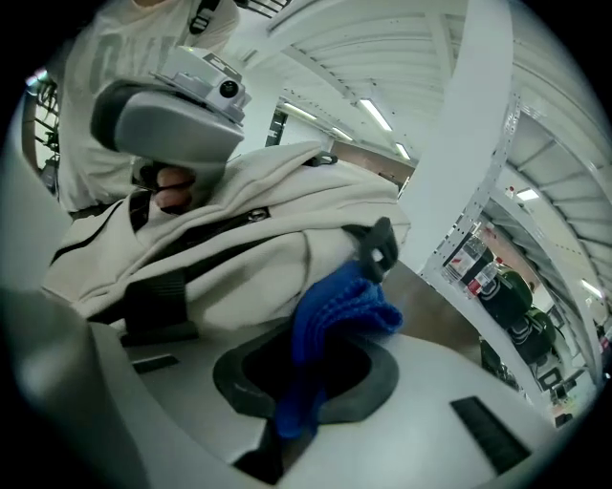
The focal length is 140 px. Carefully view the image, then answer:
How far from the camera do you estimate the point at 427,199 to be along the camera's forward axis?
0.405 meters

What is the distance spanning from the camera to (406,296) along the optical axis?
0.932ft

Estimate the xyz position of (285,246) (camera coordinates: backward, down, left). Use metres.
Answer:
(-0.083, 0.001, 0.014)

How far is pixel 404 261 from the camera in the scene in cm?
50.5

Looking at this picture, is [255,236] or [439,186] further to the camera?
[439,186]

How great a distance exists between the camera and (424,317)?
24.1 cm

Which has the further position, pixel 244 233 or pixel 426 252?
pixel 426 252

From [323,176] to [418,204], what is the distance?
494 millimetres

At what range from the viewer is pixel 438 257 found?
455 mm

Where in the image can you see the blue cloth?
(337, 310)

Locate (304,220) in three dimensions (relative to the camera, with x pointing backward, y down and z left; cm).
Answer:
(-8.9, -1.6, 0.3)

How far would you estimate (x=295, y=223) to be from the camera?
0.086 m

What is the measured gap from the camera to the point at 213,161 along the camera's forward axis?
0.249 ft

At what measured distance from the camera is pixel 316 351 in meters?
0.079

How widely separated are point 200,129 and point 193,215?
0.048m

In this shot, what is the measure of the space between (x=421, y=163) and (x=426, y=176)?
49 mm

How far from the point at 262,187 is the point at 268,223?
0.095 feet
